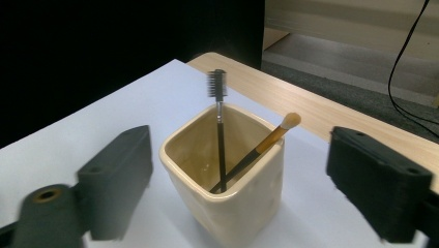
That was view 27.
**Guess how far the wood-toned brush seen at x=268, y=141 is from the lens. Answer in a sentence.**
The depth at the wood-toned brush seen at x=268, y=141 is 169 mm.

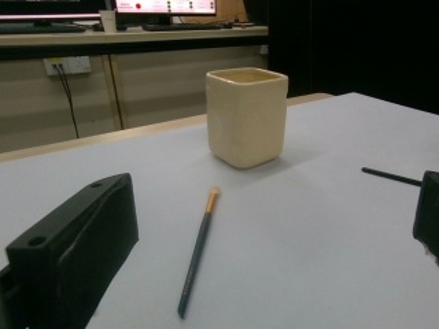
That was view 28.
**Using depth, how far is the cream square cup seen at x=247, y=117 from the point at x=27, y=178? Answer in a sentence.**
The cream square cup seen at x=247, y=117 and the point at x=27, y=178 sit about 268 mm from each other.

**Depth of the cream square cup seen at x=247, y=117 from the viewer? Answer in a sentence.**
Along the camera's viewing axis, the cream square cup seen at x=247, y=117 is 335 mm out.

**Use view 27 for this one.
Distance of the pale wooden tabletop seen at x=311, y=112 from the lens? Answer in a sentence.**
The camera sees the pale wooden tabletop seen at x=311, y=112 at a depth of 364 mm.

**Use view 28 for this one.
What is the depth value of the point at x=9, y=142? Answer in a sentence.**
The point at x=9, y=142 sits 1316 mm from the camera.

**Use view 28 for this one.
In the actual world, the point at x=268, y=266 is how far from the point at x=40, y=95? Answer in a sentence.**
Going straight from the point at x=268, y=266 to the point at x=40, y=95 covers 1393 mm.

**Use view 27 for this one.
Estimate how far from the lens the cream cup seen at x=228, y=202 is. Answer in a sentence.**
The camera's distance to the cream cup seen at x=228, y=202 comes out to 148 mm.

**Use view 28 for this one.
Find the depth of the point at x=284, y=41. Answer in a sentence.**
Along the camera's viewing axis, the point at x=284, y=41 is 1420 mm out.

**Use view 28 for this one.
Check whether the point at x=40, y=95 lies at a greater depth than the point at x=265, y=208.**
yes

